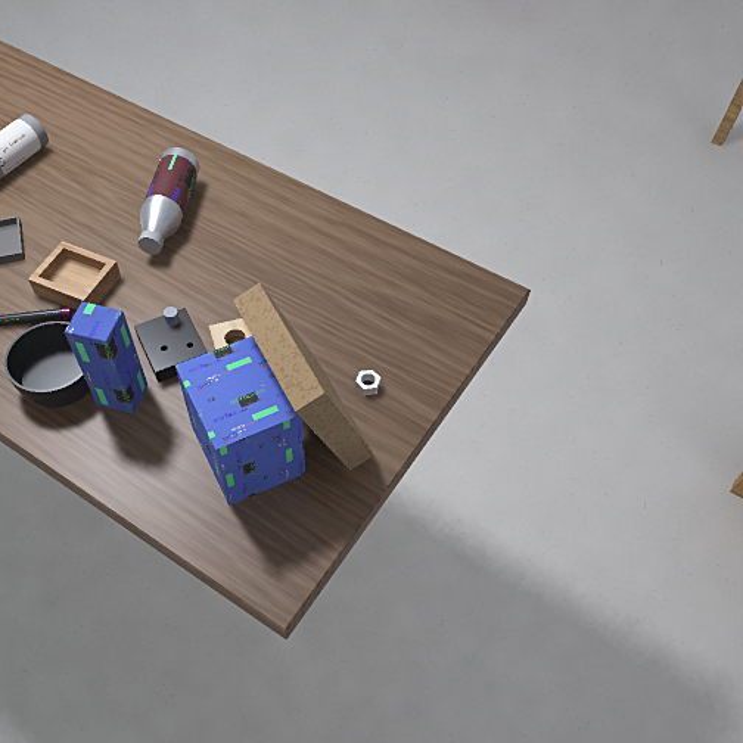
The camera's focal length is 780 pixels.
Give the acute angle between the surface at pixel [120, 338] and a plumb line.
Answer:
Approx. 0 degrees.
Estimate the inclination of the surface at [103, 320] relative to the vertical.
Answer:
Approx. 90 degrees.
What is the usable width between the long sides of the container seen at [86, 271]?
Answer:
Approx. 54 mm.
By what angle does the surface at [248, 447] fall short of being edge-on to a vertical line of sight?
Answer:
Approx. 0 degrees.
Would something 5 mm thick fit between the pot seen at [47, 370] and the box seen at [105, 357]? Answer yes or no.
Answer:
Yes.
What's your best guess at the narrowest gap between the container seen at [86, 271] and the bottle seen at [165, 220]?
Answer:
Approx. 37 mm.
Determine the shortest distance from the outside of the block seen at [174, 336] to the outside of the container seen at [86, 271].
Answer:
Approx. 73 mm.
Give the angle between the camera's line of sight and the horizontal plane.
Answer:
Approx. 54 degrees.
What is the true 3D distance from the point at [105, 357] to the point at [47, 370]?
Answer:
Approx. 150 mm.
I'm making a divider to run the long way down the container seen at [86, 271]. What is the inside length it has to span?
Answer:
Approx. 65 mm.
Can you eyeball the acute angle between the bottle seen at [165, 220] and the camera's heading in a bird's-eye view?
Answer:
Approx. 3 degrees.
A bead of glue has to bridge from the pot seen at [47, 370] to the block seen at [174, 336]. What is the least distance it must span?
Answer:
Approx. 52 mm.
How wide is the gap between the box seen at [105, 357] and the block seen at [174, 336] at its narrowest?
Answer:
Approx. 12 mm.
